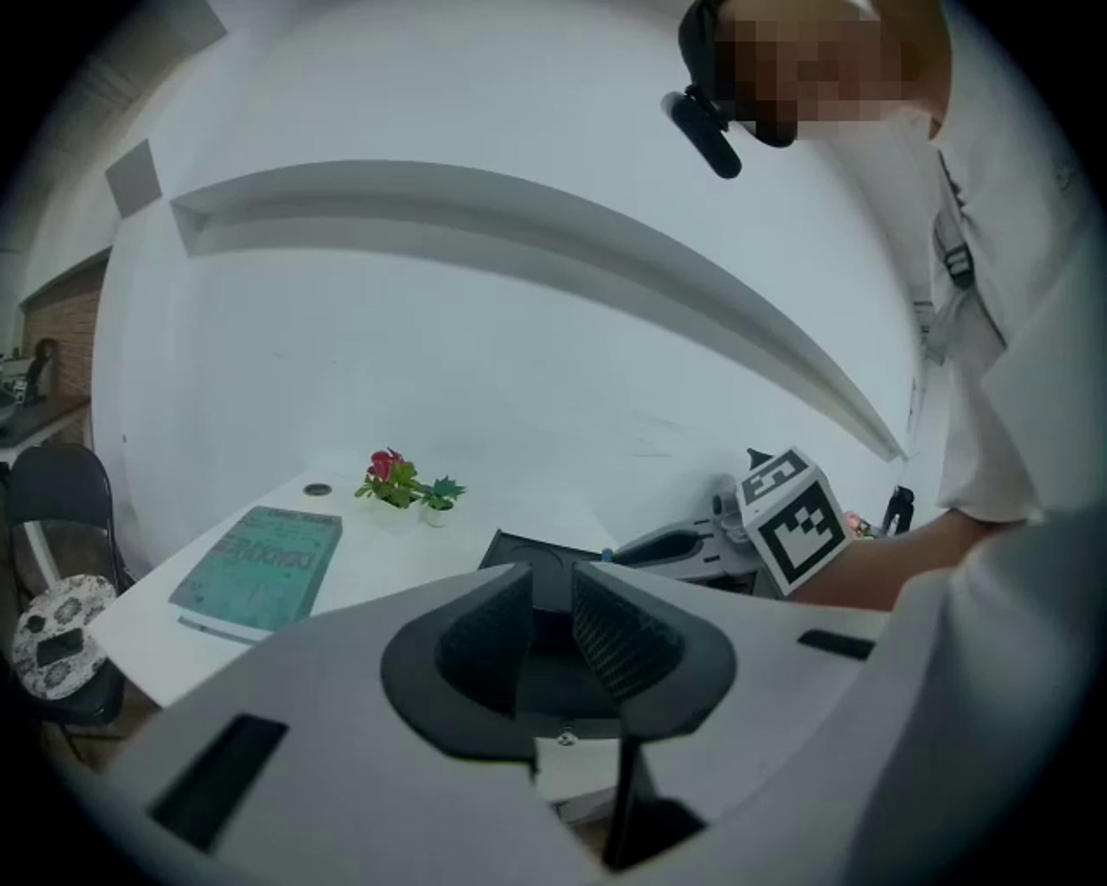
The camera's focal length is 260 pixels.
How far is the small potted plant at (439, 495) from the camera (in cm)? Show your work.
Real size ≈ 10.0 cm
Endpoints: (426, 521), (449, 478)
Size in the image = √((449 − 426)² + (521 − 478)²) = 49 px
Distance = focal length × real size ÷ size in the image = 260 × 10.0 ÷ 49 = 53.1 cm
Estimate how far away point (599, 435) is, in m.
0.694
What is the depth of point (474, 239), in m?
0.515
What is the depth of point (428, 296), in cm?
52.8
